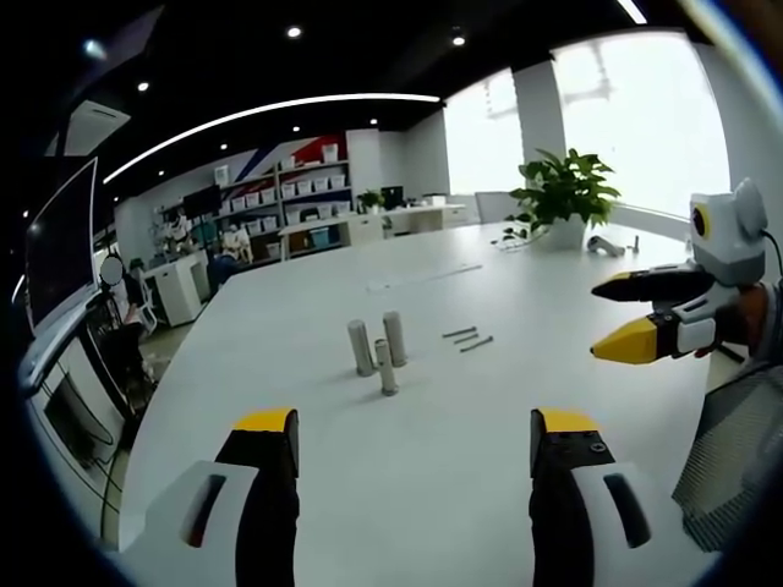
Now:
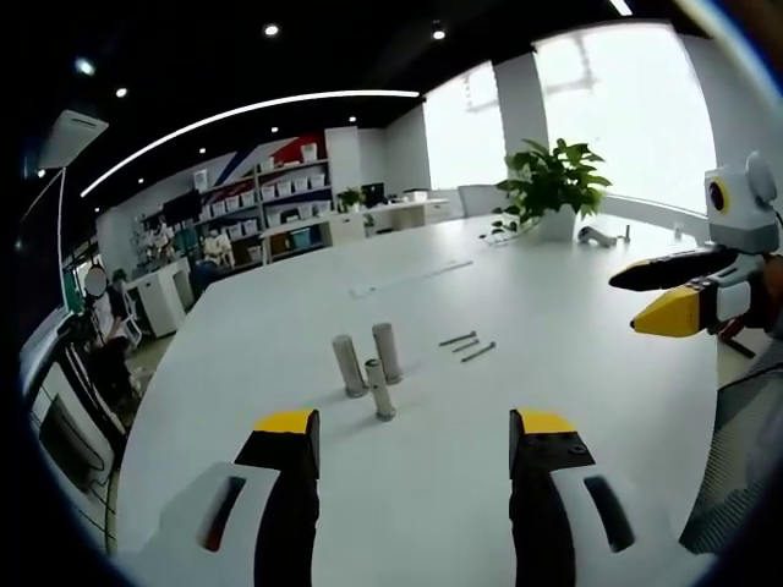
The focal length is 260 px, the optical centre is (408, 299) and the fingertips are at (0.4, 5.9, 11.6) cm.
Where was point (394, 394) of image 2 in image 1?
[399, 375]
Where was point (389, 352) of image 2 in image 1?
[397, 340]
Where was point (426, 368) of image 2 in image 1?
[429, 355]
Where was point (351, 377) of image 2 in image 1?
[362, 358]
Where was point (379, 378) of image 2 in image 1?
[386, 359]
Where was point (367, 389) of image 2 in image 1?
[376, 369]
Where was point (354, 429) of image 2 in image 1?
[360, 403]
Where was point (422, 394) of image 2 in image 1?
[424, 376]
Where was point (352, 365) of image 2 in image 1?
[364, 348]
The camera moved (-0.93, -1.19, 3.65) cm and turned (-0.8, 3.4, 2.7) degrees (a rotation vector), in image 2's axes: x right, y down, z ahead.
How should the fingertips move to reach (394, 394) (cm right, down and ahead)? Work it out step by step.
Match in image 1: (399, 375)
Lens distortion: too large to triangulate
Depth ≈ 24.8 cm
Right of the camera ≈ -1.4 cm
Down from the camera ≈ 9.5 cm
From the fingertips = (right, down, depth) - fingertips = (-1.4, 9.5, 24.8) - (0.4, 5.9, 11.6) = (-1.8, 3.6, 13.2) cm
Between the fingers? no
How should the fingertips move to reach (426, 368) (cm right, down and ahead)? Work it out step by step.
Match in image 1: (429, 355)
Lens distortion: small
Corrected for the turn = (429, 355) rotated by (0.8, -3.4, -2.7) degrees = (416, 350)
Shift in y = 350 - 368 = -18 px
Pixels from centre = 350 - 299 = 51 px
Depth = (focal length × move down - pixels from centre × move ahead) / shift = (260 × (-1.19) - 51 × 3.65) / (-18) = (-309.4 - 186.15) / (-18) = -495.55 / (-18) = 27.5 cm
Right of the camera ≈ 2.0 cm
Down from the camera ≈ 7.5 cm
From the fingertips = (right, down, depth) - fingertips = (2.0, 7.5, 27.5) - (0.4, 5.9, 11.6) = (1.6, 1.6, 15.9) cm
Between the fingers? no
